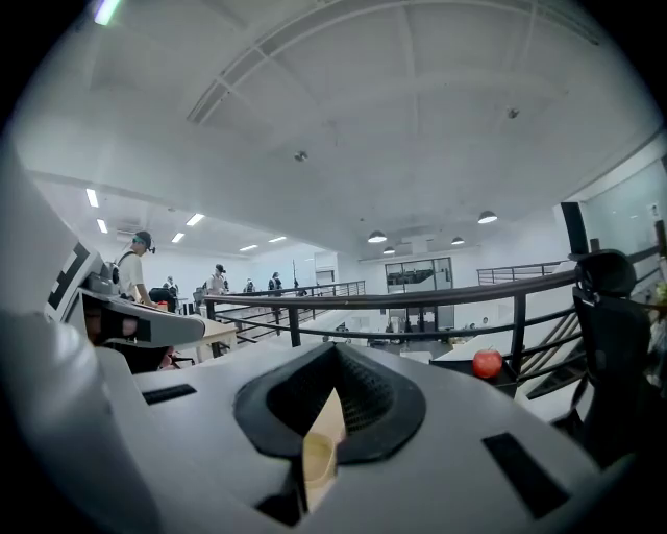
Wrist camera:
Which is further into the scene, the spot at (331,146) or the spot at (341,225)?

The spot at (341,225).

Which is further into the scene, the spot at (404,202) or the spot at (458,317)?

The spot at (458,317).

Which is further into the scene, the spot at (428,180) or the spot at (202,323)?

The spot at (428,180).

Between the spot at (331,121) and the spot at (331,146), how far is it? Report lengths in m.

0.48 meters.

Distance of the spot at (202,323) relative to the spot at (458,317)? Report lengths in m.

7.93 meters.

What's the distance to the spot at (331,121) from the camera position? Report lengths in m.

1.96 meters.

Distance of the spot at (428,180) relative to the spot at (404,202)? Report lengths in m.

0.97 meters.

